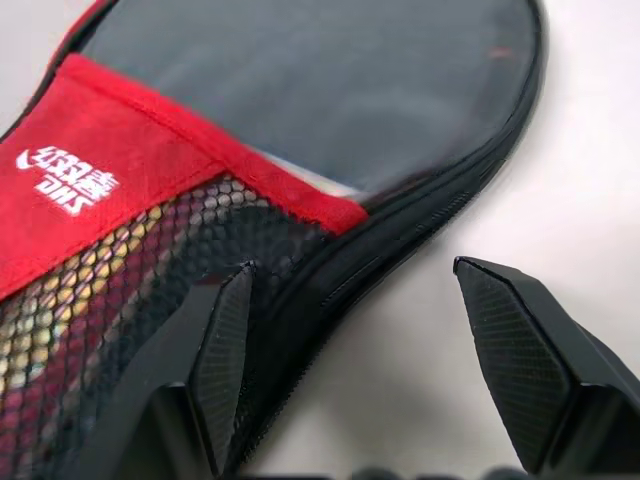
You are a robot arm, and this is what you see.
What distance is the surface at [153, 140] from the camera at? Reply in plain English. The z-distance from the camera to the surface at [153, 140] is 0.129 metres.
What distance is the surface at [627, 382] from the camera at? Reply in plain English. The z-distance from the camera to the surface at [627, 382] is 0.059 metres.
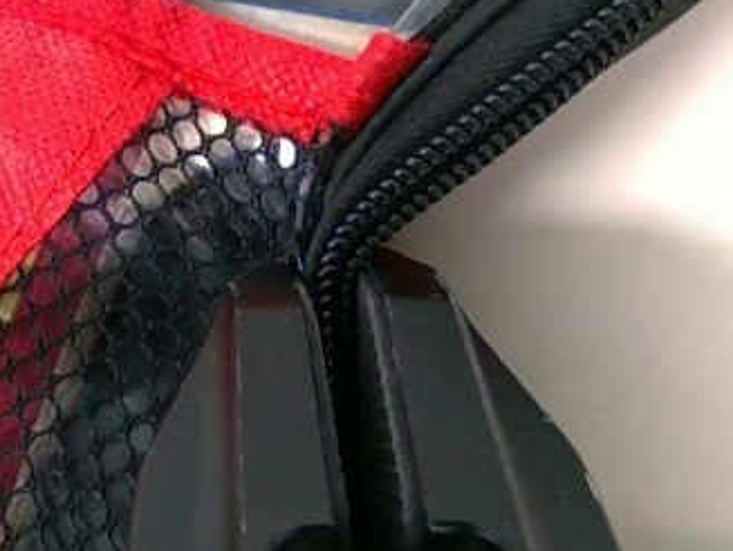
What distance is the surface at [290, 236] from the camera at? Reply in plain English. The z-distance from the camera to the surface at [290, 236] is 0.094 metres.
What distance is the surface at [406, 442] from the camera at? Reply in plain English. The z-distance from the camera to the surface at [406, 442] is 0.067 metres.
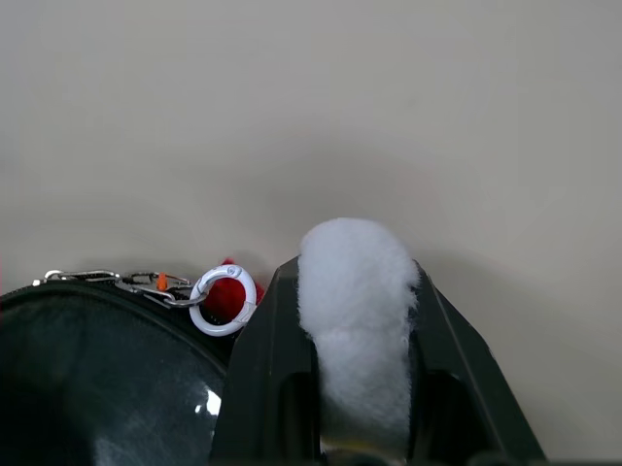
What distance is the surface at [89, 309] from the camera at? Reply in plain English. The z-distance from the camera to the surface at [89, 309] is 0.122 metres.
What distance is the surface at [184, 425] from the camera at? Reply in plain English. The z-distance from the camera to the surface at [184, 425] is 0.109 metres.
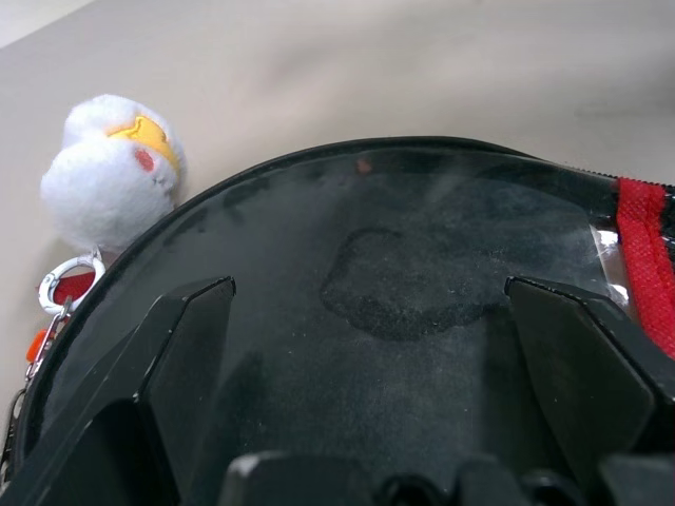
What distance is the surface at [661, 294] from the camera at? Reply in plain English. The z-distance from the camera to the surface at [661, 294] is 0.102 metres.
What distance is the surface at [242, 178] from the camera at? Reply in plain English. The z-distance from the camera to the surface at [242, 178] is 0.160 metres.
